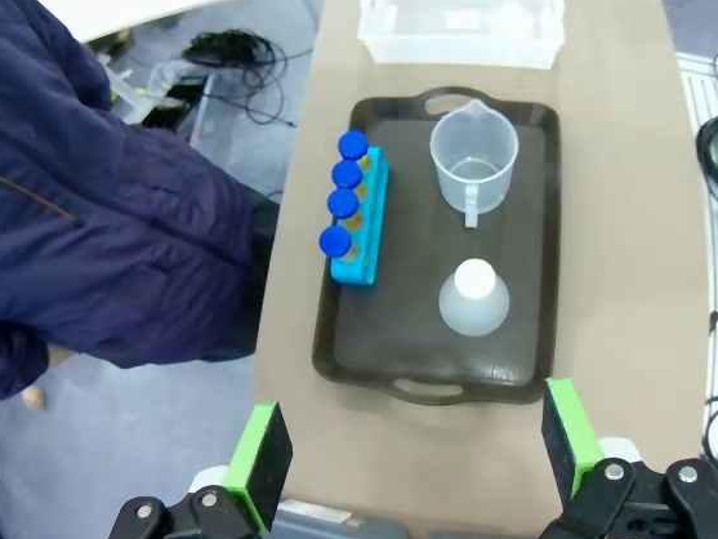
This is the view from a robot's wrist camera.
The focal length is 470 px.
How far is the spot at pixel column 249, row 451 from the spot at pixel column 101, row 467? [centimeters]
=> approx. 202.3 cm
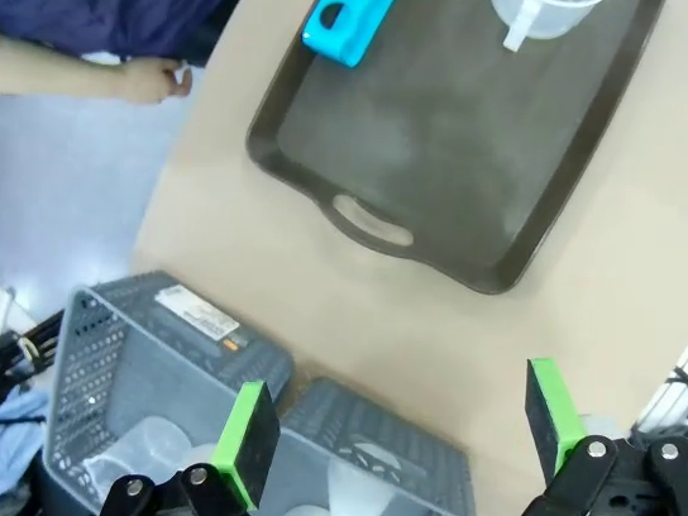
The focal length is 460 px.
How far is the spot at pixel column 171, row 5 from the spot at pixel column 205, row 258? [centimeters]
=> approx. 29.7 cm
